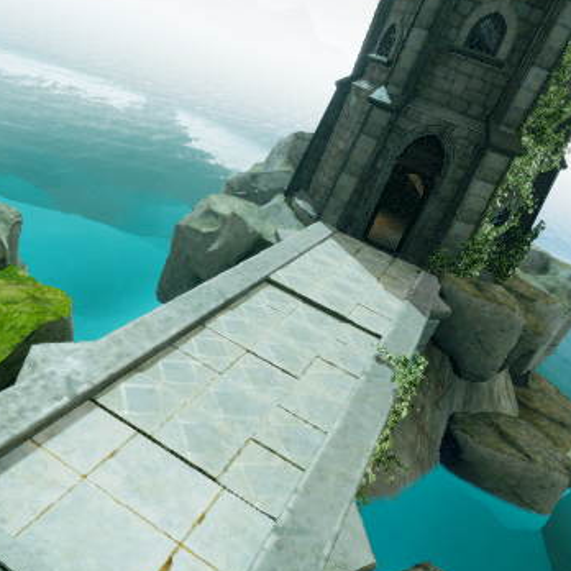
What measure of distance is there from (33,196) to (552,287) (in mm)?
29739

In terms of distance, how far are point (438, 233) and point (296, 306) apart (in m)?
7.08

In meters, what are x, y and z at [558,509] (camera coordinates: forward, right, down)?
(25.02, 12.30, 10.35)

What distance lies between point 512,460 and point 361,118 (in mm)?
11258

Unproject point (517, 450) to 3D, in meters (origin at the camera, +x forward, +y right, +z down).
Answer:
(16.48, 6.87, 5.04)

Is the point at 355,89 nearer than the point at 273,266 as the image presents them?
No

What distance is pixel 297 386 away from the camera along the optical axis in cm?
863

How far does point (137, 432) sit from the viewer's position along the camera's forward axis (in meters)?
6.39

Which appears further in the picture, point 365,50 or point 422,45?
point 365,50

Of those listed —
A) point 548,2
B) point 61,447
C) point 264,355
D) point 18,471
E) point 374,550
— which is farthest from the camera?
point 548,2

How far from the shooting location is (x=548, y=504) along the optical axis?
16.5 m

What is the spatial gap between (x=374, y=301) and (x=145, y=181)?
180 feet

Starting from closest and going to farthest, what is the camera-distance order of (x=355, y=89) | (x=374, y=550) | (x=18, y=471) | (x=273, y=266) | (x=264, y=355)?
1. (x=18, y=471)
2. (x=264, y=355)
3. (x=273, y=266)
4. (x=374, y=550)
5. (x=355, y=89)

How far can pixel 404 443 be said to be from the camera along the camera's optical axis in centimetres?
1575

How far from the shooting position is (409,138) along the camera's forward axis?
1637 cm

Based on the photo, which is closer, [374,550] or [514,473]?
[374,550]

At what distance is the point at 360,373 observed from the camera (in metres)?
9.79

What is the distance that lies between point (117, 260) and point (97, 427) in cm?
2145

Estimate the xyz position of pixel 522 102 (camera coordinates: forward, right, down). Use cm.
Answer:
(1550, 619, -480)

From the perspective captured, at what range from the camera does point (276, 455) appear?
22.9ft

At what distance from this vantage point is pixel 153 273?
1057 inches

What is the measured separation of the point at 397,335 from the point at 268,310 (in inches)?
112

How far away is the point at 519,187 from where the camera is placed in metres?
16.9
